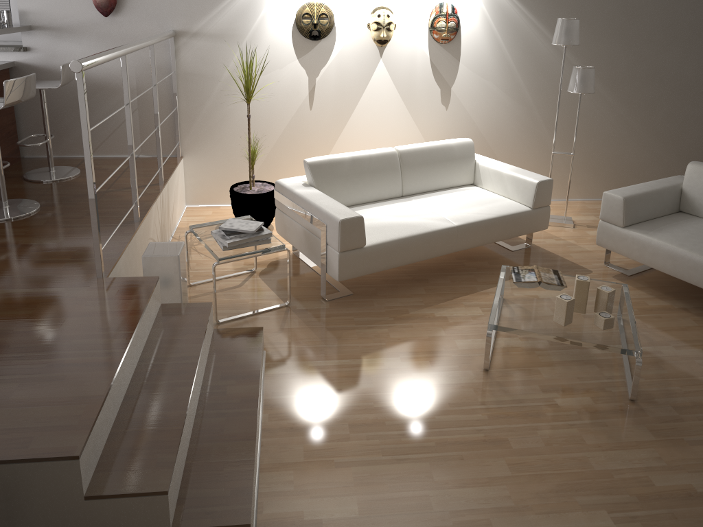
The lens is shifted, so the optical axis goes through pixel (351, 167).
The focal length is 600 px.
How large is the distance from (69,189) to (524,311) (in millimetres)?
3131

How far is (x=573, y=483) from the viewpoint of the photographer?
2.32 m

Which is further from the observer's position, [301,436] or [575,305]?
[575,305]

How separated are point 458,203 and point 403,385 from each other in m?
1.65

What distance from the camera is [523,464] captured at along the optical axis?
241cm

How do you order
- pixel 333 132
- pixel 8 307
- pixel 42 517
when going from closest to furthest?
pixel 42 517
pixel 8 307
pixel 333 132

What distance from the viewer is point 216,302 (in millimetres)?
3347

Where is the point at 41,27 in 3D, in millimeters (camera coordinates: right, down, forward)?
(-2433, -1096, 4720)

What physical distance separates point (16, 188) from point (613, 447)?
3.96 meters

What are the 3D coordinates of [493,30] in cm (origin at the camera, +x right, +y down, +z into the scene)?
(120, -116, 510)

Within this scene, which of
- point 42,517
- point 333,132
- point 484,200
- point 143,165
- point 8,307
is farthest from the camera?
point 333,132

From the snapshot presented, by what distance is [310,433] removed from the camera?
2558mm

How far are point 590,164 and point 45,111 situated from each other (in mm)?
4592

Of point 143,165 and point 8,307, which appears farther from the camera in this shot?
point 143,165

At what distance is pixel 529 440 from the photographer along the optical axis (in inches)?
100

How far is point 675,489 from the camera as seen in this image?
2304 millimetres

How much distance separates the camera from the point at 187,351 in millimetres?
2595

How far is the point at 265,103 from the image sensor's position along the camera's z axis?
5068 millimetres

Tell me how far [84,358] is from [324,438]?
102 cm

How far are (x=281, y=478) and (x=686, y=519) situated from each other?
149 cm

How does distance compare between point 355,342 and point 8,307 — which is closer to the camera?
point 8,307

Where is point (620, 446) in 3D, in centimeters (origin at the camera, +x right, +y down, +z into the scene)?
(113, 117, 252)

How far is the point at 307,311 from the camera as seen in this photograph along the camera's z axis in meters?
3.55
